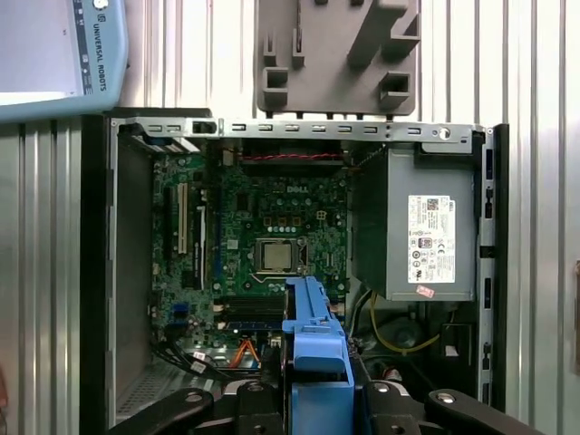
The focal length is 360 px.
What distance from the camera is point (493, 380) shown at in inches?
12.10

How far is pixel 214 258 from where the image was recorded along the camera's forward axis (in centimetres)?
42.2

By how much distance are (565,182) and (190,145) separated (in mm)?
494

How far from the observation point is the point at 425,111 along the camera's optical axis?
0.475 metres

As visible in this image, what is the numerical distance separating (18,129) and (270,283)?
0.380 metres

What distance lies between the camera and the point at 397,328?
465 millimetres

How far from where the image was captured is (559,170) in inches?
18.93

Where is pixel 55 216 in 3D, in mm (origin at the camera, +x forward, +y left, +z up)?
(459, 303, 7)

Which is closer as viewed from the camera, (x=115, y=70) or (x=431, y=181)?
(x=431, y=181)

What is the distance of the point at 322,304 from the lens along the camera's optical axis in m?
0.193

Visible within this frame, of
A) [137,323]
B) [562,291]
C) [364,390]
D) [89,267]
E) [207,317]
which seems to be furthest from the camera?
[562,291]

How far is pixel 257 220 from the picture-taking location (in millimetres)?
451

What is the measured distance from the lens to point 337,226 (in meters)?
0.455

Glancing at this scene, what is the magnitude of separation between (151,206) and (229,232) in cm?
10.3

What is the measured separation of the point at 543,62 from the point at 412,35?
0.645 feet

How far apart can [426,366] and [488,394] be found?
13.3 centimetres

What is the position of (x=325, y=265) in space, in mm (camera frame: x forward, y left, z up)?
(455, -45, -55)

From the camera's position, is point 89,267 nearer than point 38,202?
Yes

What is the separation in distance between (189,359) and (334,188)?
10.36 inches

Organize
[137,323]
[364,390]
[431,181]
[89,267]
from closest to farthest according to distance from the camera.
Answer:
[364,390] < [89,267] < [431,181] < [137,323]

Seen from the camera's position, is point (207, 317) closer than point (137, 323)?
No

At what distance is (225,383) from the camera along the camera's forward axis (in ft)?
1.288

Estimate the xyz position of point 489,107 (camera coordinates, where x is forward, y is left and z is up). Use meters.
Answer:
(0.478, -0.269, 0.154)
